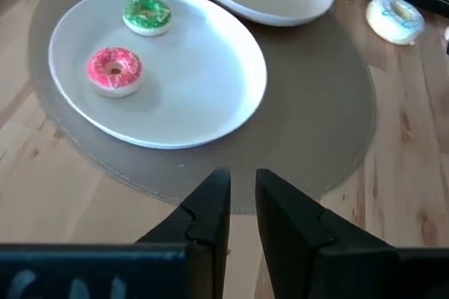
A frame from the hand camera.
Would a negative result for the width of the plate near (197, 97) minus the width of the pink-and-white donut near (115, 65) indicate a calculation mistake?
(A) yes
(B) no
A
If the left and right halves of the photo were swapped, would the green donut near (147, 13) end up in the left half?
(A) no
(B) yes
A
